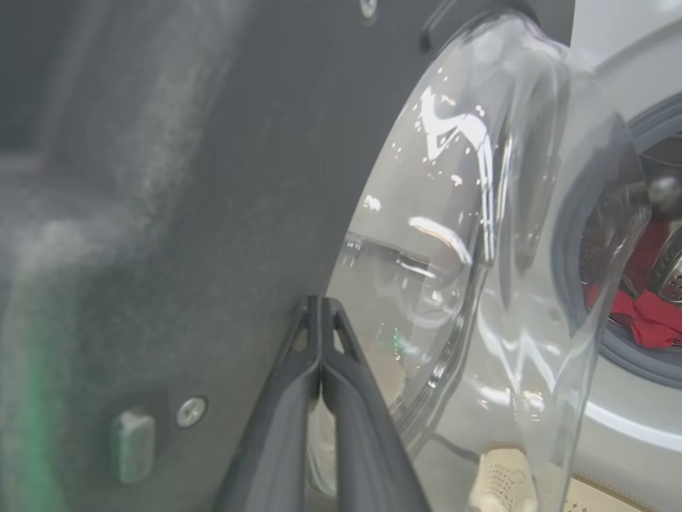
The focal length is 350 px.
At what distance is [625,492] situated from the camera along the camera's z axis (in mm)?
452

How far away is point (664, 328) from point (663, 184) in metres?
0.306

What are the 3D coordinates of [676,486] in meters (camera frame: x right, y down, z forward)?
(0.424, 0.289, 0.412)

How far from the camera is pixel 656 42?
0.316 meters

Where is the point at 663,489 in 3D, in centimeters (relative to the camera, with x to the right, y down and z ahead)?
(41.6, 30.1, 42.3)

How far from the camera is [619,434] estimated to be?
43.0 cm

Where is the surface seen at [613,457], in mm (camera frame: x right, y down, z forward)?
(361, 267, 444)

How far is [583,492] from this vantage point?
0.451 m

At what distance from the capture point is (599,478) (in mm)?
456

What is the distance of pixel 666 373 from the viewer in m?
0.396

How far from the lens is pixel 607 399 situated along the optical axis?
1.430 ft

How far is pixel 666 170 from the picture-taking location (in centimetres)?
58.6

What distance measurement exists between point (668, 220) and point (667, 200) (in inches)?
1.32

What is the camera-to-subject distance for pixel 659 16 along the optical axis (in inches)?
11.84
